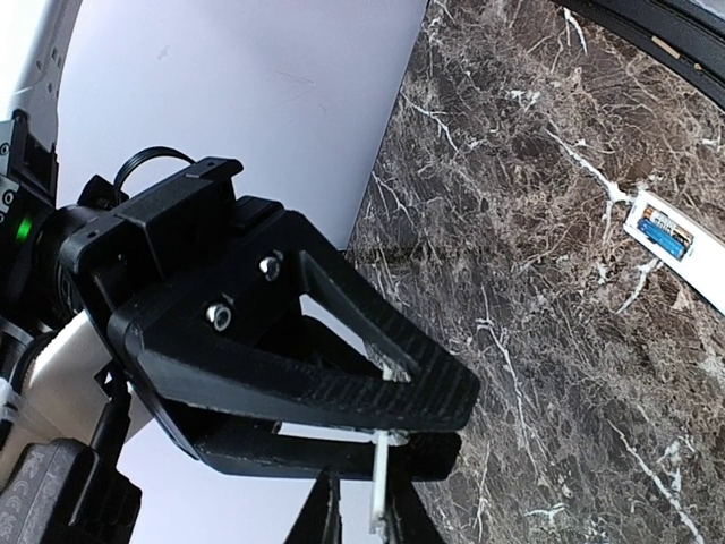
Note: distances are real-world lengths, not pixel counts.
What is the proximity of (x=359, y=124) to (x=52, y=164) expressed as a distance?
62.4 centimetres

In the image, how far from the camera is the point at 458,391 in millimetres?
80

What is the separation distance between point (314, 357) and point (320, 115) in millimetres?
637

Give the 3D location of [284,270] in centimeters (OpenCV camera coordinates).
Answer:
(-1.9, -0.1, 10.7)

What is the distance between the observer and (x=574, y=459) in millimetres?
308

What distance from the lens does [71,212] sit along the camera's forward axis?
0.507ft

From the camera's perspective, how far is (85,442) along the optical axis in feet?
0.310

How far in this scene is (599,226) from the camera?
0.286 meters

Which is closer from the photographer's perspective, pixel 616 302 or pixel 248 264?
pixel 248 264

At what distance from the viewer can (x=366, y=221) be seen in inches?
30.19

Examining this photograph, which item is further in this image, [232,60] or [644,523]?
[232,60]

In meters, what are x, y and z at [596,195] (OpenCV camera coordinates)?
(0.210, -0.067, 0.285)

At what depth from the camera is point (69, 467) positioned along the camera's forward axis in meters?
0.067

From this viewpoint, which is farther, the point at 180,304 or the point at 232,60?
the point at 232,60

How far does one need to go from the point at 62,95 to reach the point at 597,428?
0.864 m

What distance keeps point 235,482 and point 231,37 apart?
29.79 inches

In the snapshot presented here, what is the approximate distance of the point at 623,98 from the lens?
242 millimetres

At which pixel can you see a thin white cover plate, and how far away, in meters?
(380,499), 0.075 meters
